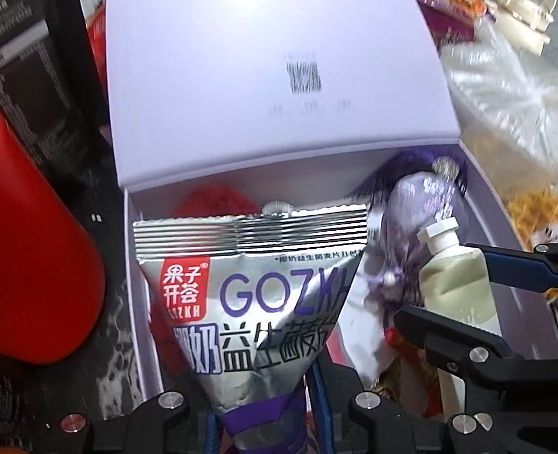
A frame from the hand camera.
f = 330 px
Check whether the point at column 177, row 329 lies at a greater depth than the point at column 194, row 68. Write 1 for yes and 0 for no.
0
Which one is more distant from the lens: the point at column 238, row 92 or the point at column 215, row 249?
The point at column 238, row 92
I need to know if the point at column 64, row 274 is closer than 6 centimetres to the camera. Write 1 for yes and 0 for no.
0
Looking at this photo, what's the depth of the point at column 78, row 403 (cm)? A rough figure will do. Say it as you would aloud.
Fifteen centimetres
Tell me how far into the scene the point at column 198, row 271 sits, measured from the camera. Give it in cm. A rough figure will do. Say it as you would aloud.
Eight centimetres
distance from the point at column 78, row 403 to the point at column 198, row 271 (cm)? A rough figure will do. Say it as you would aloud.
Fifteen centimetres
